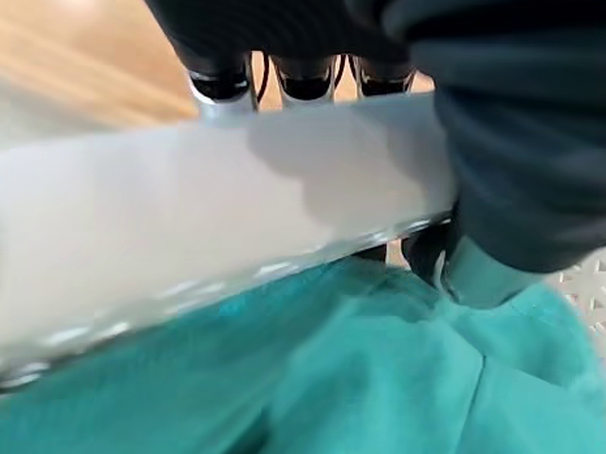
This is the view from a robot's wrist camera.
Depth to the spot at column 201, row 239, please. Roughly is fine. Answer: about 0.08 metres
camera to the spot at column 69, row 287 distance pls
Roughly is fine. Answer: about 0.07 metres
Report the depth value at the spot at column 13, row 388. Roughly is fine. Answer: about 0.09 metres
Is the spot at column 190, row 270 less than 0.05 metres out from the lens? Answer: no
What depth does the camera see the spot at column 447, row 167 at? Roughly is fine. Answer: about 0.09 metres
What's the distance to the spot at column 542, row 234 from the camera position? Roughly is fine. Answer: about 0.07 metres
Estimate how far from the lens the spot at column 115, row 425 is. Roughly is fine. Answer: about 0.09 metres
